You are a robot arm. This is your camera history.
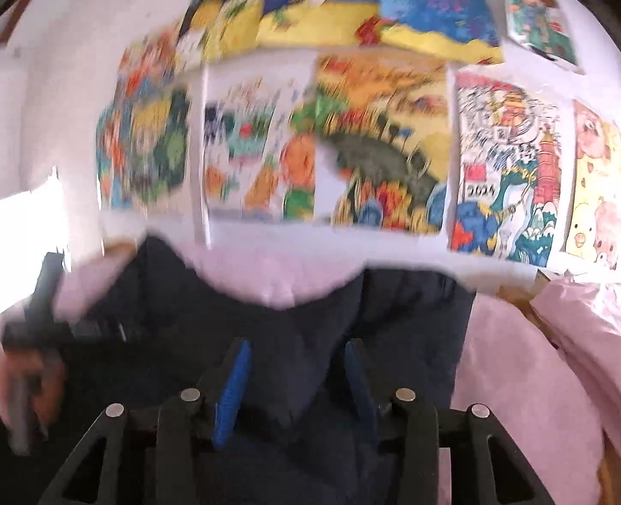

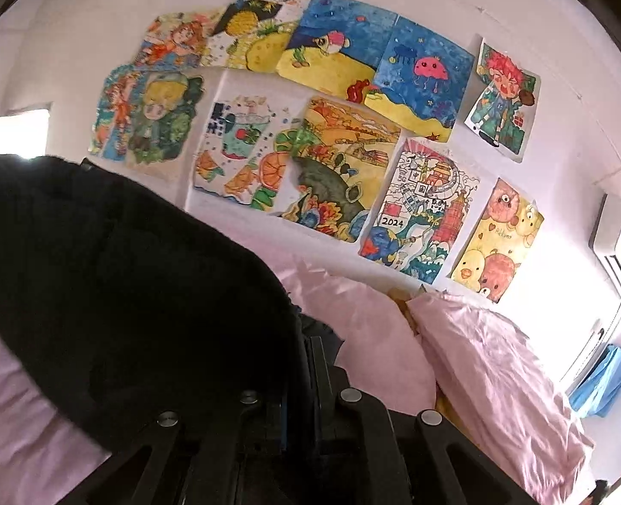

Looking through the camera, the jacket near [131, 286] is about 125 mm away.
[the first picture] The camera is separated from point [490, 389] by 204 mm.
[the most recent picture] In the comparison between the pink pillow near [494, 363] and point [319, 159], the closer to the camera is the pink pillow near [494, 363].
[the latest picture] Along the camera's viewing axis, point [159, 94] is 634 mm out.
